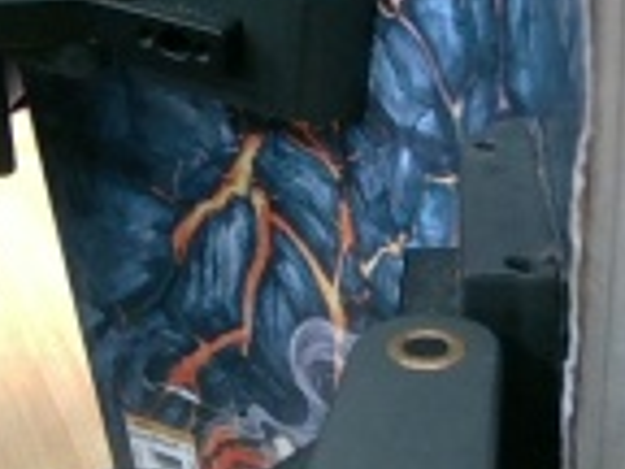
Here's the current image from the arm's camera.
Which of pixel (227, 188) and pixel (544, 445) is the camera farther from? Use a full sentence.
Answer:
Of pixel (227, 188) and pixel (544, 445), the more distant from the viewpoint is pixel (227, 188).
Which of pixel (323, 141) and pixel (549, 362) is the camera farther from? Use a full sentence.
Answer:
Of pixel (323, 141) and pixel (549, 362), the more distant from the viewpoint is pixel (323, 141).
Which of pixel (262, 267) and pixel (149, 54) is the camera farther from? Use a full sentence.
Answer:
Of pixel (262, 267) and pixel (149, 54), the more distant from the viewpoint is pixel (262, 267).
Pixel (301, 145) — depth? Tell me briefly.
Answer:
Judging by eye, pixel (301, 145) is 15.3 centimeters from the camera.
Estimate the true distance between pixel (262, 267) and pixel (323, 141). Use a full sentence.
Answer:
Measured in 3D, the distance from pixel (262, 267) to pixel (323, 141) is 3.2 centimeters.
